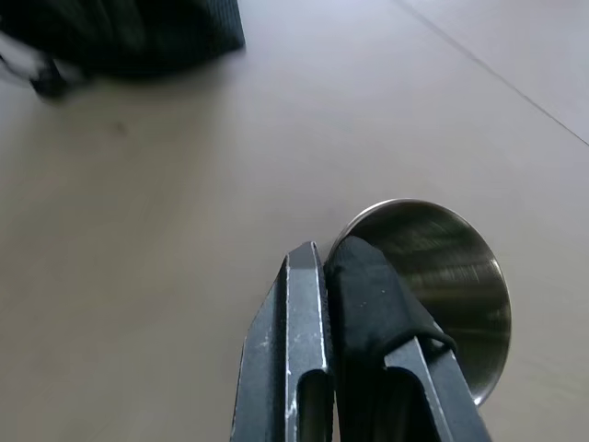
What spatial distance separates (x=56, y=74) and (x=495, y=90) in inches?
10.86

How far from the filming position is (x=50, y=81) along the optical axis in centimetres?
18.7

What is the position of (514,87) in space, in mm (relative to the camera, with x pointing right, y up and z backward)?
(162, 97, -258)

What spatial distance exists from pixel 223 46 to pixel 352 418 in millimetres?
200

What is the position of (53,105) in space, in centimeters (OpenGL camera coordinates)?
(-12.0, 6.0, -18.4)

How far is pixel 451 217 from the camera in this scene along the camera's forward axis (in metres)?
0.148

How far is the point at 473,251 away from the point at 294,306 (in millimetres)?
111

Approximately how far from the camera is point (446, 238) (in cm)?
15.1

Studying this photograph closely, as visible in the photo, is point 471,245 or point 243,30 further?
point 243,30

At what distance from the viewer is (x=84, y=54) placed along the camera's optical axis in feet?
0.599

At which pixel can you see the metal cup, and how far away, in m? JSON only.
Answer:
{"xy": [452, 276], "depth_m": 0.149}

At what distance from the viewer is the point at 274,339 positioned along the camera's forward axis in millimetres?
62

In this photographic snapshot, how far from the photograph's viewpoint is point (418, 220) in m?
0.151

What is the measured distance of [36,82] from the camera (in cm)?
18.5

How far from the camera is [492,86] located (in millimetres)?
255

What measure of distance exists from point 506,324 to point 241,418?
0.124m
